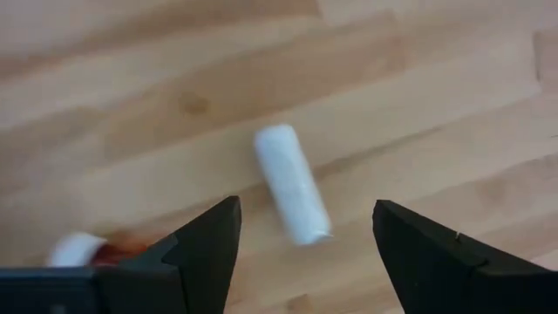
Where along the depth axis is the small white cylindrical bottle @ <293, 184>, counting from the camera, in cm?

18.6 cm

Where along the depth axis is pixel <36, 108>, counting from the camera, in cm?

18.8 cm

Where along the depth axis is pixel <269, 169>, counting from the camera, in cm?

19.1 cm

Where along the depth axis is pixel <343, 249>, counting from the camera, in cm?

21.9 cm

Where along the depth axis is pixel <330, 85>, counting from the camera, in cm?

20.1 cm

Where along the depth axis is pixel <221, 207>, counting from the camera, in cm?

9.6 cm

